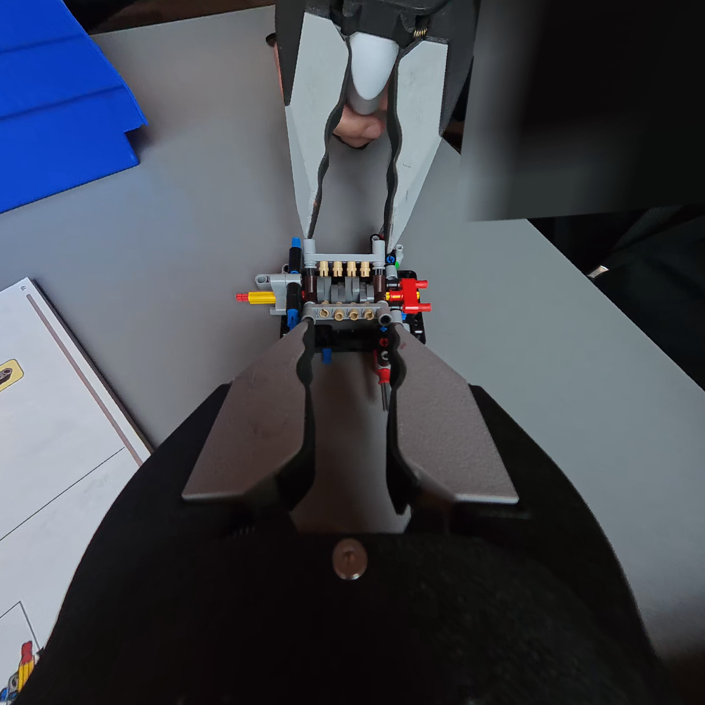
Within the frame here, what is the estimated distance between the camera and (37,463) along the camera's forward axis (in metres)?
0.145

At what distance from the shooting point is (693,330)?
243mm

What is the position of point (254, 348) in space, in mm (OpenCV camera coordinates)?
(-60, -3, 182)

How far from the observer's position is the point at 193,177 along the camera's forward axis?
233 millimetres

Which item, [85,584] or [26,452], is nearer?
[85,584]

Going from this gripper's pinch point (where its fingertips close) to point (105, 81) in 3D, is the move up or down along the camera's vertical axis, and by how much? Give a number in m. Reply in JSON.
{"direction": "up", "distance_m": 0.153}

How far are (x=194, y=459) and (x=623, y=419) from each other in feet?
0.760

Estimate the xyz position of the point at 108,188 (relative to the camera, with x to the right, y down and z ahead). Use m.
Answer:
(-0.183, -0.123, 0.222)

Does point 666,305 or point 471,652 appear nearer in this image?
point 471,652

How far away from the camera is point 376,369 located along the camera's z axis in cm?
17.1

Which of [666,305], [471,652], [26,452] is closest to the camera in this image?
[471,652]

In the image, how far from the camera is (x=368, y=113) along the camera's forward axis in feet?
0.661

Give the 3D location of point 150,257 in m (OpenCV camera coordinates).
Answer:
(-0.138, -0.065, 0.202)

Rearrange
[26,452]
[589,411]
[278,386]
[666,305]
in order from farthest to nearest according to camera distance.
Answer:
[666,305]
[589,411]
[26,452]
[278,386]

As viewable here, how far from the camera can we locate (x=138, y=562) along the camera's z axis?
0.053 m

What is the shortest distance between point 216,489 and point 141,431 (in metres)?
0.128

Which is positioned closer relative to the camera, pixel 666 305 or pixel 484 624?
pixel 484 624

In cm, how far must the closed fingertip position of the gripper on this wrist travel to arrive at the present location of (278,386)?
6.9

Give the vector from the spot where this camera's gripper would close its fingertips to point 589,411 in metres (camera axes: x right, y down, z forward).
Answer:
(0.145, 0.051, 0.029)

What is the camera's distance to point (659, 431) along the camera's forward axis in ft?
0.589

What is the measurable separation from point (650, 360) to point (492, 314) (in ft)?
0.356

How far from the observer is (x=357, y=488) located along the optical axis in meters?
0.155

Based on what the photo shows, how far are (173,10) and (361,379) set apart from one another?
0.484 meters

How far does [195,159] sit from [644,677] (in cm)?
33.1

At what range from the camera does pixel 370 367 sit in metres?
0.183

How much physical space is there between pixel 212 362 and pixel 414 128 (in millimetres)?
171

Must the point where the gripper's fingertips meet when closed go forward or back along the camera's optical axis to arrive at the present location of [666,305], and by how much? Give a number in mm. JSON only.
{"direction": "forward", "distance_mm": 94}
